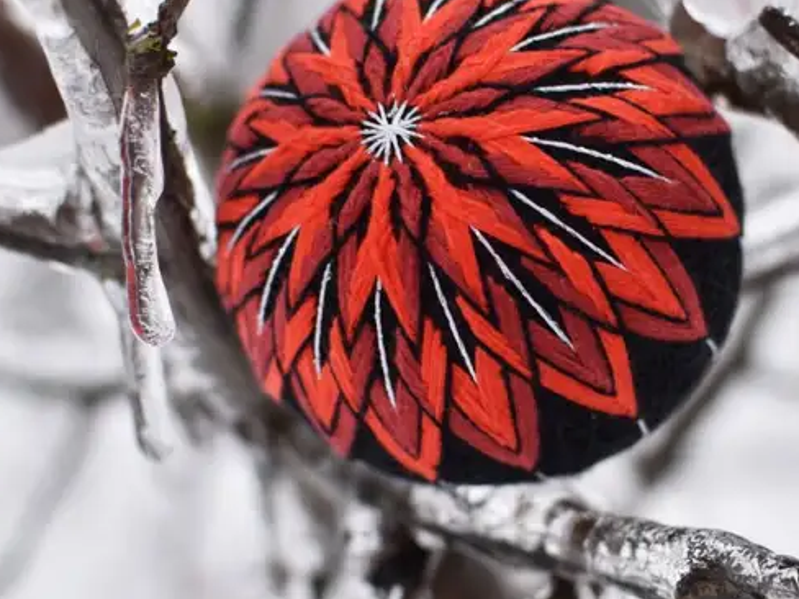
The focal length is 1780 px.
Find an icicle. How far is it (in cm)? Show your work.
Location: (143, 211)
Edges: (139, 81), (149, 342)
Apparent size = √((149 − 139)² + (342 − 81)²) = 261 px
Physical size ≈ 3.4 cm
Depth = focal length × physical size ÷ apparent size = 1780 × 3.4 ÷ 261 = 23.2 cm
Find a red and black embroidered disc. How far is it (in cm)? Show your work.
Location: (478, 226)
Edges: (223, 182), (739, 275)
Apparent size = √((739 − 223)² + (275 − 182)²) = 524 px
Physical size ≈ 7.1 cm
Depth = focal length × physical size ÷ apparent size = 1780 × 7.1 ÷ 524 = 24.1 cm
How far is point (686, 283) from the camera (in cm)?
24.5
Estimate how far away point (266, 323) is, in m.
0.252
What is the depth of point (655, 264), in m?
0.240
